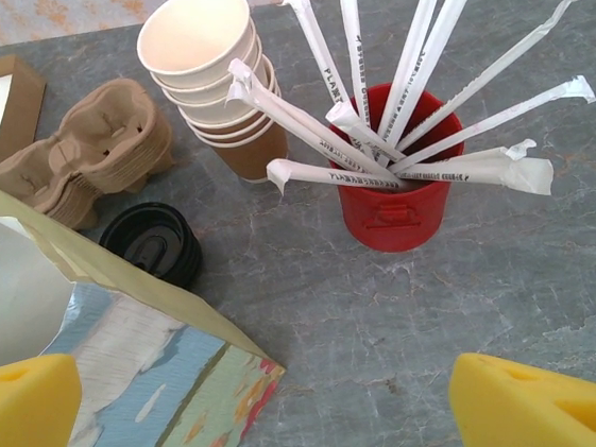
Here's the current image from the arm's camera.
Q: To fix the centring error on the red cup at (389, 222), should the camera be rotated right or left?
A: right
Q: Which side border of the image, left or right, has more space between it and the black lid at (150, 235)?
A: right
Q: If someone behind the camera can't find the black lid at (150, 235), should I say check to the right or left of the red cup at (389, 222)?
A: left
